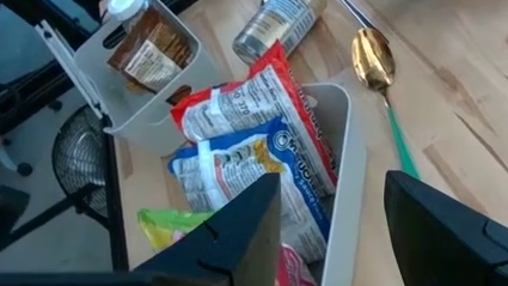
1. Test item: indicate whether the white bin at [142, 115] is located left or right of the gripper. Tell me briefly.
Should be left.
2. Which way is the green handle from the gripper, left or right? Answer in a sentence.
The answer is right.
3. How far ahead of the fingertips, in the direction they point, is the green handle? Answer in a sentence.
The green handle is 8.7 inches ahead.
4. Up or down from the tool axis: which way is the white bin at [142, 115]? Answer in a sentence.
It's down.
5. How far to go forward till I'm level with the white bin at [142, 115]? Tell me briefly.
Around 11.1 inches to go.
